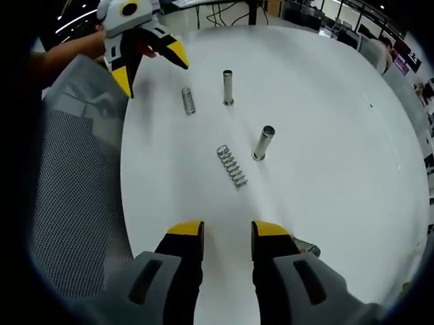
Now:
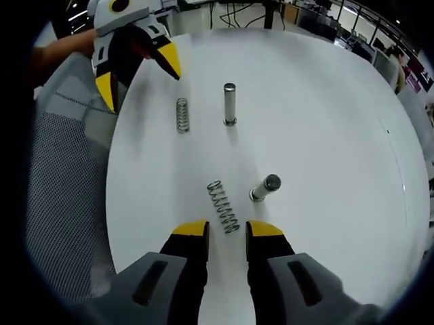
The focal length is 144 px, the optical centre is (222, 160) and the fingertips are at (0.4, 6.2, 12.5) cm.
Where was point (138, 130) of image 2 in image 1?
[148, 118]
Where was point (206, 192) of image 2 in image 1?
[216, 157]
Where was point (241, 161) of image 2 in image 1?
[241, 133]
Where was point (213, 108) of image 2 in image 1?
[213, 93]
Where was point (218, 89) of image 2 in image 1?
[215, 79]
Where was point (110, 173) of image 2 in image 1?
[123, 159]
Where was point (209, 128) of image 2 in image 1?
[212, 110]
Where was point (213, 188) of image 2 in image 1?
[222, 153]
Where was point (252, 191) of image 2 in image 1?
[254, 152]
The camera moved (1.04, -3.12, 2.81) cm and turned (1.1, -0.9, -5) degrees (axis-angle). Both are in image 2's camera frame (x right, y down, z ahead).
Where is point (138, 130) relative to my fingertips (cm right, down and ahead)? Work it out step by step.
In image 1: (148, 118)
Lens distortion: too large to triangulate
Depth ≈ 17.9 cm
Right of the camera ≈ -12.1 cm
Down from the camera ≈ -4.3 cm
Offset = (right, down, depth) - fingertips = (-12.1, -4.3, 17.9) - (0.4, 6.2, 12.5) = (-12.5, -10.5, 5.4) cm
If I closed now, would that point be between the fingertips? no
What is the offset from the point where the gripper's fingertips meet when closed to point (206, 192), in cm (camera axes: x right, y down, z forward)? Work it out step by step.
In image 1: (216, 157)
Lens distortion: small
With the camera's turn undone = (216, 157) rotated by (-1.1, 0.9, 5) degrees = (218, 159)
Parallax in y = 159 - 192 = -33 px
Pixels from centre = 159 - 160 = -1 px
Depth = (focal length × move down - pixels from centre × move ahead) / parallax = (144 × (-3.12) - (-1) × 2.81) / (-33) = (-449.28 - (-2.81)) / (-33) = -446.47 / (-33) = 13.5 cm
Right of the camera = (x - centre x) × depth / focal length = (206 - 222) × 13.5 / 144 = -1.5 cm
Down from the camera = (y - centre y) × depth / focal length = (192 - 160) × 13.5 / 144 = 3.0 cm
Offset = (right, down, depth) - fingertips = (-1.5, 3.0, 13.5) - (0.4, 6.2, 12.5) = (-1.9, -3.2, 1.0) cm
If I closed now, would that point be between the fingertips? no
